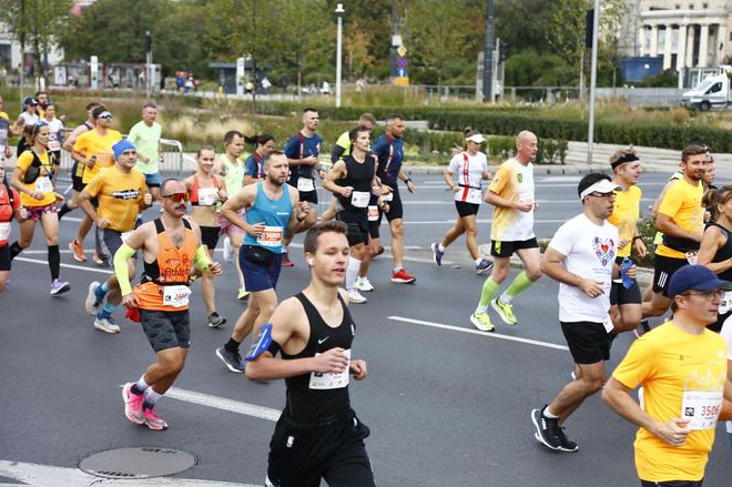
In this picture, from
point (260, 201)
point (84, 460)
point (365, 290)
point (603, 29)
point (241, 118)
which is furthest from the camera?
point (603, 29)

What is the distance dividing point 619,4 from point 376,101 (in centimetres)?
1189

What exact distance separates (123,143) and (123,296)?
3463mm

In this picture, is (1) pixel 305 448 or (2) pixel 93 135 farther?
(2) pixel 93 135

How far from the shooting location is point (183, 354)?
313 inches

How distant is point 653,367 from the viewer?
5.27m

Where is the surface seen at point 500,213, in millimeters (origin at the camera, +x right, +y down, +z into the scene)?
(1347, -299, 11195)

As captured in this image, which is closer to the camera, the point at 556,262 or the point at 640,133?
the point at 556,262

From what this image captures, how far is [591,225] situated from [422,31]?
60.2 meters

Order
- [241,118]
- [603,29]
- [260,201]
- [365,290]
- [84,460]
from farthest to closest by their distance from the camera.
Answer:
[603,29] → [241,118] → [365,290] → [260,201] → [84,460]

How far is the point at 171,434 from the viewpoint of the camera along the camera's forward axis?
26.3 ft

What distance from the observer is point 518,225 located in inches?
439

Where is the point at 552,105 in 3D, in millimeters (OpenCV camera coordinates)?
(8911, -6558, 53403)

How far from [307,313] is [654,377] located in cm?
168

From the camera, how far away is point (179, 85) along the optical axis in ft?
253

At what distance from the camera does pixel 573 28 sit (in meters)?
49.9

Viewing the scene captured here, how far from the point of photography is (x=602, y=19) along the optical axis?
4871cm

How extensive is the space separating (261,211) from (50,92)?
51023 millimetres

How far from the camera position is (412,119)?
49.3 metres

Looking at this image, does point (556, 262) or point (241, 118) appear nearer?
point (556, 262)

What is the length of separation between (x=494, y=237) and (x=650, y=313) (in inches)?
69.7

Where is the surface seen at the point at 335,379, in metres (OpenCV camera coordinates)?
(-0.15, 0.67, 5.47)

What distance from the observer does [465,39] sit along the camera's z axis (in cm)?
7906
